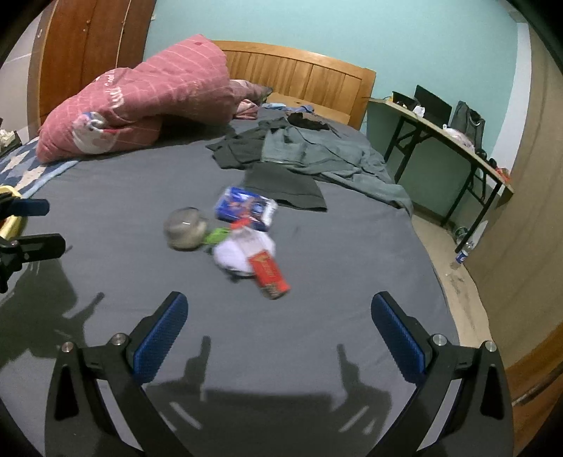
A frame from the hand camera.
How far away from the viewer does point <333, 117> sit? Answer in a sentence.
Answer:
Point <333, 117> sits 131.9cm from the camera.
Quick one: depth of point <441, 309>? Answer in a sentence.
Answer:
Point <441, 309> lies at roughly 22.4cm from the camera.
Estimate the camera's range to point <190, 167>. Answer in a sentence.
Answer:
The distance between the lens and point <190, 167> is 38.2cm.
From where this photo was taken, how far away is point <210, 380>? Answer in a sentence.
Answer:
The distance between the lens and point <210, 380> is 12.6cm.
